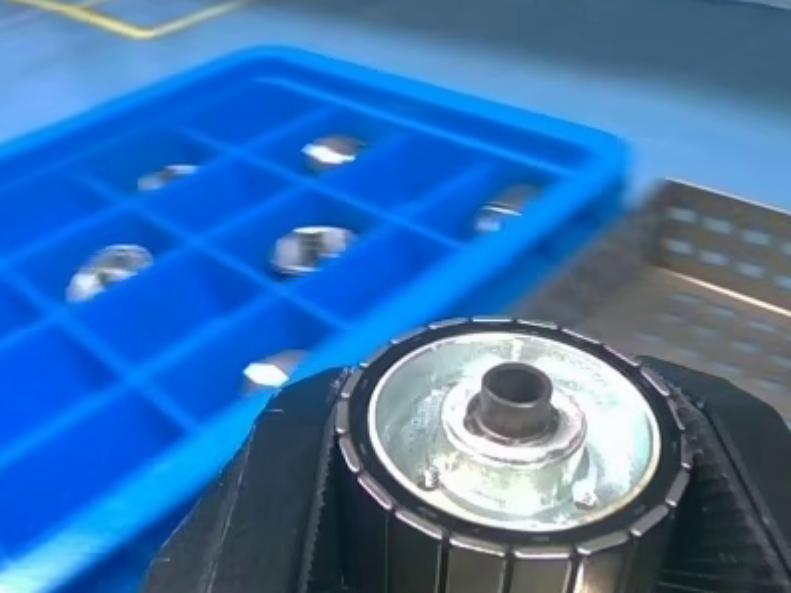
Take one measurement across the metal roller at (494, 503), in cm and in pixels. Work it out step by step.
Physical size ≈ 3.1 cm
Edges: (353, 518), (686, 484)
Size in the image = √((686 − 353)² + (518 − 484)²) = 335 px
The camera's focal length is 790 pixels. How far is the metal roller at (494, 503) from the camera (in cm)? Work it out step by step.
Distance = focal length × physical size / size in the image = 790 × 3.1 / 335 = 7.3 cm
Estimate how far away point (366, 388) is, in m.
0.082
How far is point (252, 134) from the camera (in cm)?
43.2
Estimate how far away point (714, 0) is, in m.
0.600
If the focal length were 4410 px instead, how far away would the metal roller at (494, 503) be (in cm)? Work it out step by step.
Distance = focal length × physical size / size in the image = 4410 × 3.1 / 335 = 40.8 cm
